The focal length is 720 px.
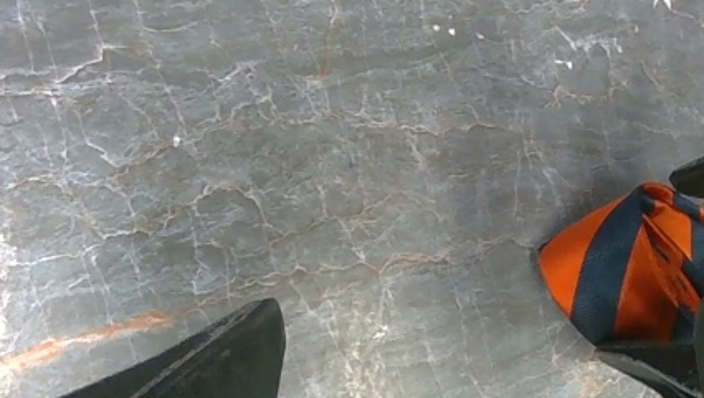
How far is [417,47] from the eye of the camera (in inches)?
11.95

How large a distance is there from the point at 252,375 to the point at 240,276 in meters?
0.145

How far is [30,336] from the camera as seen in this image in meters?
0.259

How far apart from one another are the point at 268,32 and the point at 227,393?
7.51 inches

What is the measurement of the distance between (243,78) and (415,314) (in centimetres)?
11.4

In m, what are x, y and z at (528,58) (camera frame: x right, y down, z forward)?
(0.080, -0.064, 0.319)

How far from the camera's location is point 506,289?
30.8cm

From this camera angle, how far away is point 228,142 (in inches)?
11.05

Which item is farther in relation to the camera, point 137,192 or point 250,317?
point 137,192

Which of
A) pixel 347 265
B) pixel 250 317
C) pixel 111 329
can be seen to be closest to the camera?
pixel 250 317

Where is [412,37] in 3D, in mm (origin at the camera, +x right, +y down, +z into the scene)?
(26, -68, 303)

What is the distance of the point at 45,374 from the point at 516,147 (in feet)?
0.653

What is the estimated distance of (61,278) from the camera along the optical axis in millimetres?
262

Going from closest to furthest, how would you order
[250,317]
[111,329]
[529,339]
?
1. [250,317]
2. [111,329]
3. [529,339]

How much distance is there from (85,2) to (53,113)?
40 mm

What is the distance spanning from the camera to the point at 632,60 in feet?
1.099

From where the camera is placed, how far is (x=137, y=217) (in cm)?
27.0

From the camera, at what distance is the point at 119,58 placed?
272 millimetres

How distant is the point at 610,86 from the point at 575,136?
0.033 m

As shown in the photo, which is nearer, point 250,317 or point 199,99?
point 250,317

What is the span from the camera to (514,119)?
314mm

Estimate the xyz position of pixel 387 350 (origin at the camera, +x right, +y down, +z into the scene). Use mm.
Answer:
(15, 62, 292)

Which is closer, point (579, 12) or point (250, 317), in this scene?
point (250, 317)
